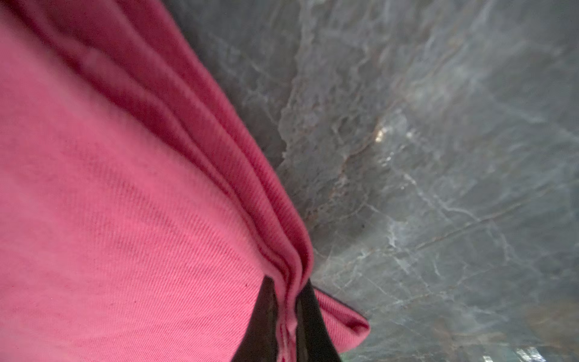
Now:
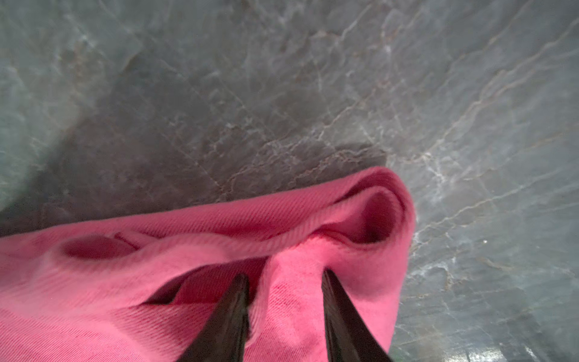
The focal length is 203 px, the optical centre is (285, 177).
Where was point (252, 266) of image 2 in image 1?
moved
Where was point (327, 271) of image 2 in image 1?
moved
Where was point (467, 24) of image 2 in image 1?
out of view
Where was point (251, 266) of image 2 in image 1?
moved
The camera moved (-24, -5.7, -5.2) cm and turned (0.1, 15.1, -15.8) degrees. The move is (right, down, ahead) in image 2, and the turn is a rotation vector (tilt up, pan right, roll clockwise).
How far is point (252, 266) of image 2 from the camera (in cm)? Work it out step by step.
Same point in image 1: it moved, so can't triangulate
Estimated depth ≈ 8.9 cm
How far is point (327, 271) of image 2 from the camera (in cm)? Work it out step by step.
Same point in image 1: it moved, so can't triangulate
Estimated depth ≈ 9.1 cm
